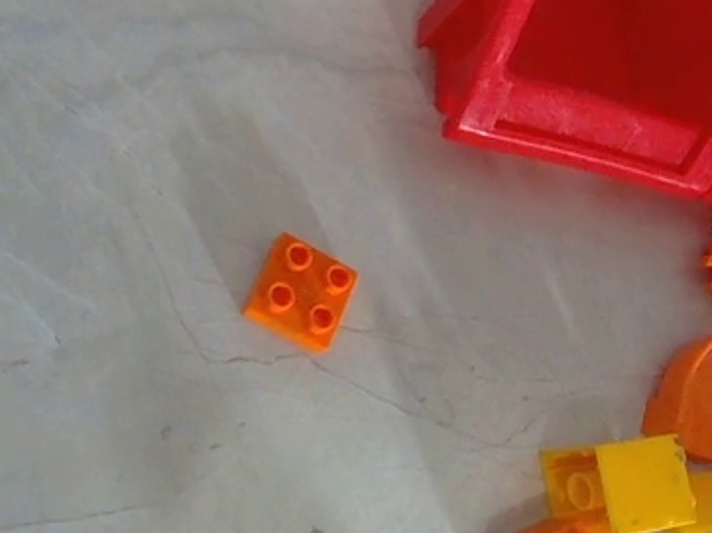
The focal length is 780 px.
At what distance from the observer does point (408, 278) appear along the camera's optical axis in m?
0.295

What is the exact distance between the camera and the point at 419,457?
276 millimetres

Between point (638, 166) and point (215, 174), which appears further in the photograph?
point (638, 166)

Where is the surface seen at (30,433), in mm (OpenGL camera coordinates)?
(-98, -50, -223)

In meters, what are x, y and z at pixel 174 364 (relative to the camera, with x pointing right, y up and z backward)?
(-0.060, -0.032, -0.248)

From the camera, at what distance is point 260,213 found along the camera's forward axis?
10.89 inches

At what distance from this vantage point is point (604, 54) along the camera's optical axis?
0.367 meters

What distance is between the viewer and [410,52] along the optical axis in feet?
1.072

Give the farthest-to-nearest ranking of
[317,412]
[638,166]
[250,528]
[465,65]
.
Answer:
[638,166] → [465,65] → [317,412] → [250,528]

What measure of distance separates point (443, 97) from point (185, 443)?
6.71 inches

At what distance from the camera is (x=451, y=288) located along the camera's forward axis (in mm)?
302

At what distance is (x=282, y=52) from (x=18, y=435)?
0.560 feet

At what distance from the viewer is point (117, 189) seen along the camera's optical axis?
25.7 centimetres

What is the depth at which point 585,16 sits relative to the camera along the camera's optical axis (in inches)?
14.51

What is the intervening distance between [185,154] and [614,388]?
194 millimetres

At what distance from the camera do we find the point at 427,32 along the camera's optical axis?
0.320 m

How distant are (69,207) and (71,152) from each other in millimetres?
20

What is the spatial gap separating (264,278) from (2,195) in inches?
3.49

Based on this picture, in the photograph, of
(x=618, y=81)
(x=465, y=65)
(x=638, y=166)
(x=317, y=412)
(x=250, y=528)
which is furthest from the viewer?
(x=618, y=81)

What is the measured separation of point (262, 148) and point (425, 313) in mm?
86

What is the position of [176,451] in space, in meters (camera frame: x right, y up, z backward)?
(-0.057, -0.059, -0.240)

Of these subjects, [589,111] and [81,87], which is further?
[589,111]
